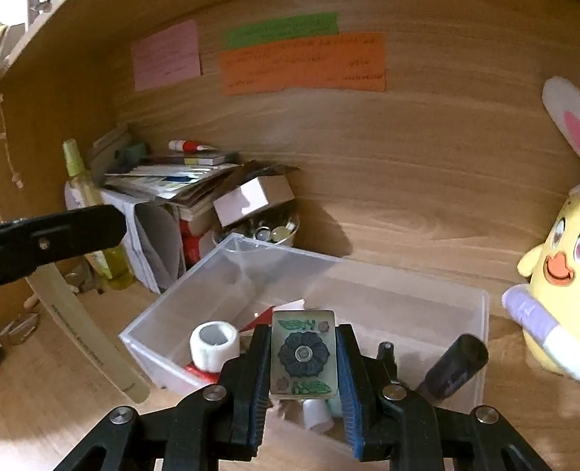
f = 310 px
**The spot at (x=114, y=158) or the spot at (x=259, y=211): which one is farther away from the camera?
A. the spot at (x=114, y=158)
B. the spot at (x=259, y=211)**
A

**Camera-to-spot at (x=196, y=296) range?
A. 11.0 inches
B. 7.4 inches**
A

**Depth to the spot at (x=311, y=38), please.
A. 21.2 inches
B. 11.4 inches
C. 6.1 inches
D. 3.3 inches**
B

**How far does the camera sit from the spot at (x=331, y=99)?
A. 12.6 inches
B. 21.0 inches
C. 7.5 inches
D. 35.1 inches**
A

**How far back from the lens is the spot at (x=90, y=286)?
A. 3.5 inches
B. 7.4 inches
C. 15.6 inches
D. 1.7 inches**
C

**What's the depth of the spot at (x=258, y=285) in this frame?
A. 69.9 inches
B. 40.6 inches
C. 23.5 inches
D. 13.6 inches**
D

